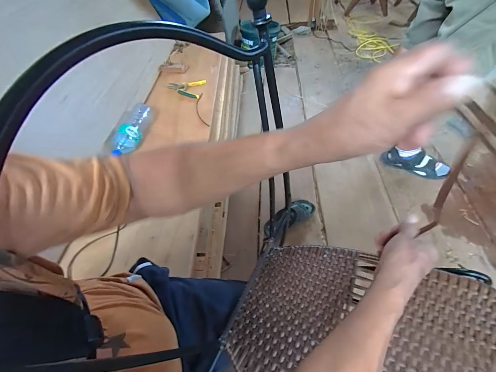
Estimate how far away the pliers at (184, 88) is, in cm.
114.6
